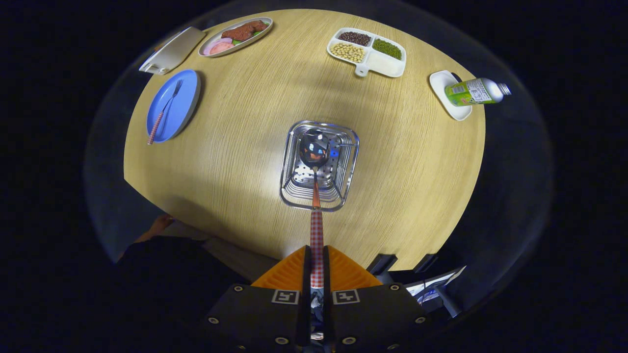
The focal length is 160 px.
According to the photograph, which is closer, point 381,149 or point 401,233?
point 381,149

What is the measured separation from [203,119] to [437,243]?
676 mm

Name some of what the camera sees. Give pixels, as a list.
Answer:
- fork [157, 123]
- spoon [316, 196]
- blue plate [185, 93]
- wire cutlery holder [343, 168]

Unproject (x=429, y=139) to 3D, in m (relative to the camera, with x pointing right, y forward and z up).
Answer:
(0.214, 0.246, 0.095)

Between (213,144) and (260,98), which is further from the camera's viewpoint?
(213,144)

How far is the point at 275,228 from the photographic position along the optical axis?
0.31 meters

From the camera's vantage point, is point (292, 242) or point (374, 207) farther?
point (292, 242)

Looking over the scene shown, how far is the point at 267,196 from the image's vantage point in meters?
0.29

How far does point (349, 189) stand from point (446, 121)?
10.68 inches

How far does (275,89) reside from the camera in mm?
228

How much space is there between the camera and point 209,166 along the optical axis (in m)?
0.27

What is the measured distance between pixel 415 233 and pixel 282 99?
0.43m

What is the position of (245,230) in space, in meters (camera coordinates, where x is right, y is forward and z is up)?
(-0.162, 0.314, -0.121)

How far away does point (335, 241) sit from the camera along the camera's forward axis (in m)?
0.32

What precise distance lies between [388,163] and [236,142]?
0.28 metres

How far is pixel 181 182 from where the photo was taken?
0.28 meters

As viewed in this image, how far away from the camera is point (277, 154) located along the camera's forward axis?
26.4cm

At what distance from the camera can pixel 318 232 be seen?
0.469ft
